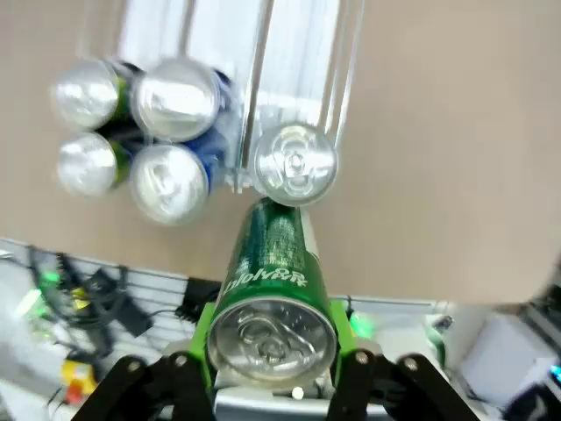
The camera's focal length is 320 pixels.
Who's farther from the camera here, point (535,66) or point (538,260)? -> point (538,260)
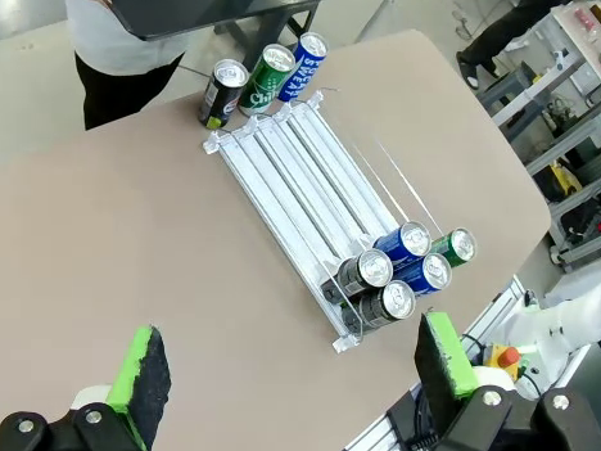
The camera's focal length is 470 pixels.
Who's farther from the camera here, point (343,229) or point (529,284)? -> point (529,284)
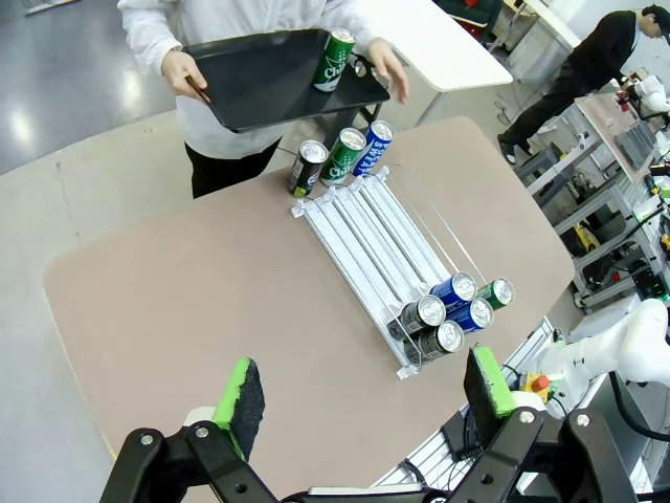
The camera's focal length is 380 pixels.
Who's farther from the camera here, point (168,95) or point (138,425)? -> point (168,95)
